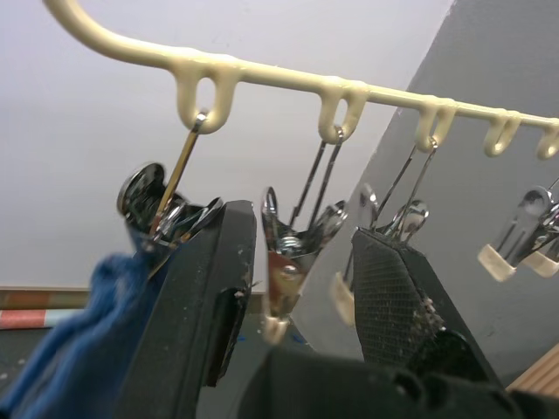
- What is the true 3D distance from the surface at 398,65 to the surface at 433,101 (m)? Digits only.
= 0.80
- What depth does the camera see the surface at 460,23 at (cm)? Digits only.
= 79
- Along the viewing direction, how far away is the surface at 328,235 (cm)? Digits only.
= 13
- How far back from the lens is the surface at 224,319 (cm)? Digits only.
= 7
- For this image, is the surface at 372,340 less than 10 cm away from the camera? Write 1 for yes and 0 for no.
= 1
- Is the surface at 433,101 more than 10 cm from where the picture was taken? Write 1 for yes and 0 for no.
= 1
